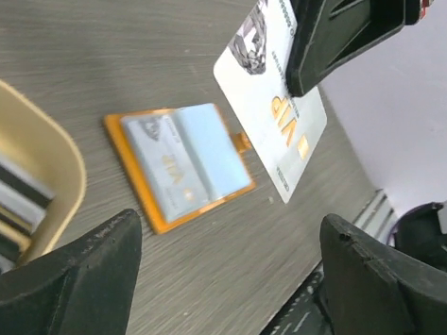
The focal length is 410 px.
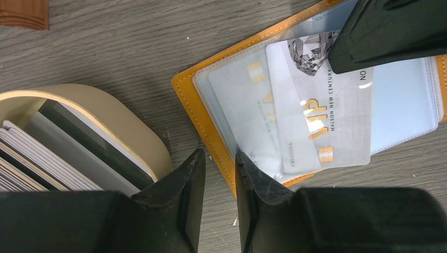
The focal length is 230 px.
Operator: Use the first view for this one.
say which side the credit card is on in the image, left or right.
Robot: Left
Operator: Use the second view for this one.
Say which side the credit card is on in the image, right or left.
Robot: Right
